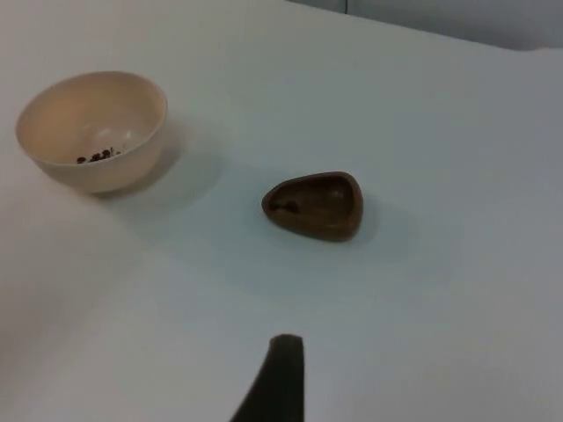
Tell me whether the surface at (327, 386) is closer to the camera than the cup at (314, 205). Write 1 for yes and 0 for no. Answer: 1
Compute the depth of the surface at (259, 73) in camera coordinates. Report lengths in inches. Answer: 27.0 inches
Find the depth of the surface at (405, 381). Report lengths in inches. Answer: 16.0 inches
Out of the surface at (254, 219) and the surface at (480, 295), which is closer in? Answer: The surface at (480, 295)
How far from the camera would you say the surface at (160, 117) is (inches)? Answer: 21.4 inches
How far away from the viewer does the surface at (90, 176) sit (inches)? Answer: 19.4 inches
